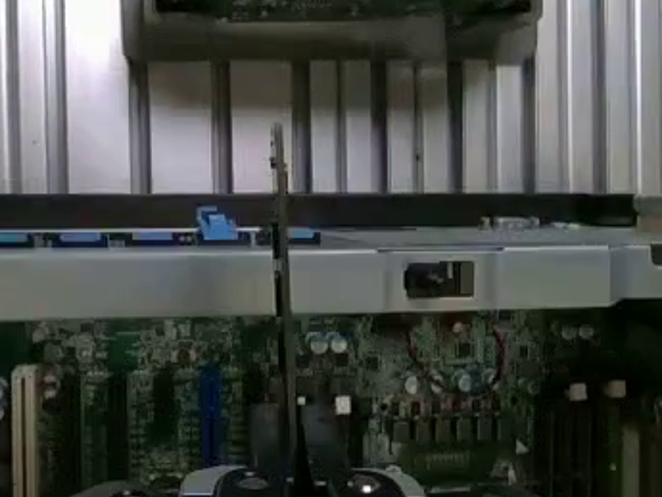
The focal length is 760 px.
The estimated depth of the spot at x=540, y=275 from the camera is 22 cm.
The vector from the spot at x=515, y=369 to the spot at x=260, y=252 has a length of 23 cm.
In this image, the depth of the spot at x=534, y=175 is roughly 41 cm.
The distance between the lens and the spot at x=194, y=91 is 36 cm.
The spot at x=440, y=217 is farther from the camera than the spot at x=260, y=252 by 18 cm.
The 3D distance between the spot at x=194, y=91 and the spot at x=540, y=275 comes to 20 cm.
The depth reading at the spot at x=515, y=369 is 39 cm.
